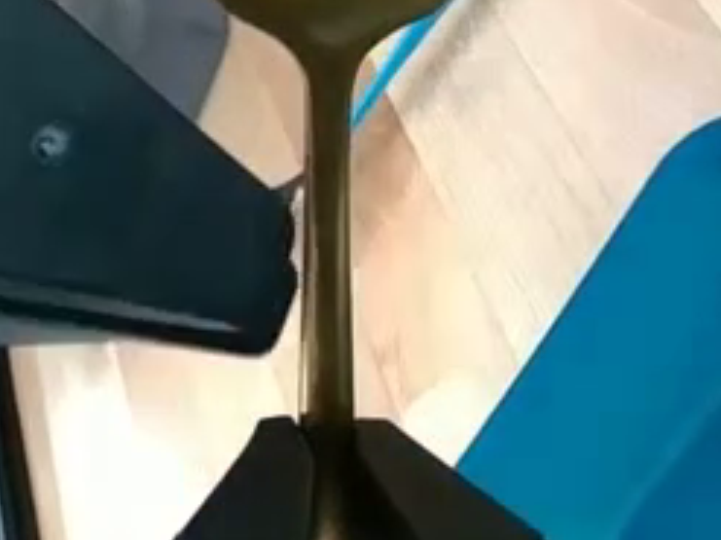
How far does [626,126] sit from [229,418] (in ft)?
0.615

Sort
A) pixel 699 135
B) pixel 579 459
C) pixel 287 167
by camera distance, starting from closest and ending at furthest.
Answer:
pixel 699 135 → pixel 579 459 → pixel 287 167

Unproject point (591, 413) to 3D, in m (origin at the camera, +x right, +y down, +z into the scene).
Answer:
(0.051, 0.032, 0.220)

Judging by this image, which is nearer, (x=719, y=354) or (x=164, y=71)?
(x=719, y=354)

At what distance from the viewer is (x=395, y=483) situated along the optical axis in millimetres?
86

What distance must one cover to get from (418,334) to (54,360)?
24.9 cm

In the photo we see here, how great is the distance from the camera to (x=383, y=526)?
83 millimetres

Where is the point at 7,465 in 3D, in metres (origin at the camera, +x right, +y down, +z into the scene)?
(-0.190, 0.105, 0.485)

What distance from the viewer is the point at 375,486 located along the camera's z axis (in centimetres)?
8.7

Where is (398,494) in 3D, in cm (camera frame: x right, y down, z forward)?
(0.3, 2.0, 8.3)

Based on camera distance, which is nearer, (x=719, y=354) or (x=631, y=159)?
(x=719, y=354)

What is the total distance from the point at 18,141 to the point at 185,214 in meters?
0.017

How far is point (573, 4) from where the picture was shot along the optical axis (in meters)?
0.286

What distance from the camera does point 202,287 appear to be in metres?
0.094

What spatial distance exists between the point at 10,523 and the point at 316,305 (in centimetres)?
42.4

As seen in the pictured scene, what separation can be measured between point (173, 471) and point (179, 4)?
0.195 meters

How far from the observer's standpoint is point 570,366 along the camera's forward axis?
20.5 cm

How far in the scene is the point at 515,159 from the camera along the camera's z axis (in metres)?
0.292

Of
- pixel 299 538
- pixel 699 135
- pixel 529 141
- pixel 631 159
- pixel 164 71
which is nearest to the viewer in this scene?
pixel 299 538

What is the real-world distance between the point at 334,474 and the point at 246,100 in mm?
314

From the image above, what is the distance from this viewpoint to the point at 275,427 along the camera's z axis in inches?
4.00

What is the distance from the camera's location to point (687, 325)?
0.718 ft
